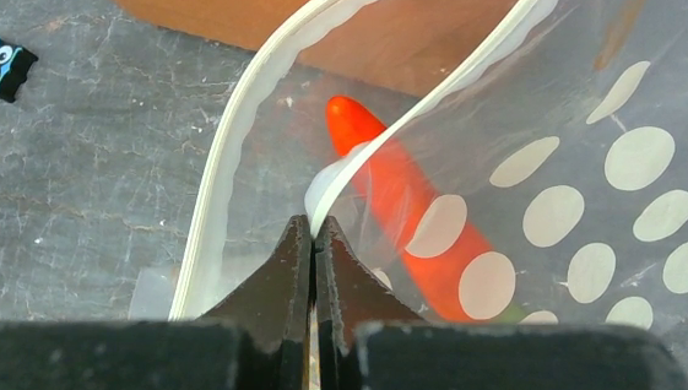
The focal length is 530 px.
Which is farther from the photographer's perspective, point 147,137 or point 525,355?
point 147,137

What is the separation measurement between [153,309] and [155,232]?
55mm

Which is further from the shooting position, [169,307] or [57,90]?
[57,90]

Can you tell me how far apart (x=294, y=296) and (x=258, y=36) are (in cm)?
28.9

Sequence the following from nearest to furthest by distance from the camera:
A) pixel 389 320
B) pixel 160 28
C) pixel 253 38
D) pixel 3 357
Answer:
pixel 3 357 < pixel 389 320 < pixel 253 38 < pixel 160 28

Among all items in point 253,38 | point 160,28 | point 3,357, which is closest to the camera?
point 3,357

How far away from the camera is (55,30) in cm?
45.6

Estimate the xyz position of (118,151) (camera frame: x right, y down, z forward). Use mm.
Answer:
(-178, -34, 408)

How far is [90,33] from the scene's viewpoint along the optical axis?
0.447m

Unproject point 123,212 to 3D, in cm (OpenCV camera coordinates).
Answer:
(-16.6, 1.3, 39.2)

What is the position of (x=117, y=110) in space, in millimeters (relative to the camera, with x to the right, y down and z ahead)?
(-185, -68, 419)

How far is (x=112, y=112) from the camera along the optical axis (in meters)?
0.419

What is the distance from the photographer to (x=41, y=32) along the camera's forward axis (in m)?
0.459

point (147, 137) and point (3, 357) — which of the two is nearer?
point (3, 357)

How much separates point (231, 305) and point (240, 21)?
280mm

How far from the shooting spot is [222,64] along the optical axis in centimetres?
41.1

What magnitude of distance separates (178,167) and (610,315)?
11.80 inches

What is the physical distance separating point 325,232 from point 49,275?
344 mm

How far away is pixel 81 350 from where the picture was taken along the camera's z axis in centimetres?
3.3

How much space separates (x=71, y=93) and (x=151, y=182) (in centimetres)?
11.9

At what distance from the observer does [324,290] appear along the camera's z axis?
0.096m

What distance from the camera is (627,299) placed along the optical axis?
300 mm

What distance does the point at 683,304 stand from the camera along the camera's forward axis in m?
0.308
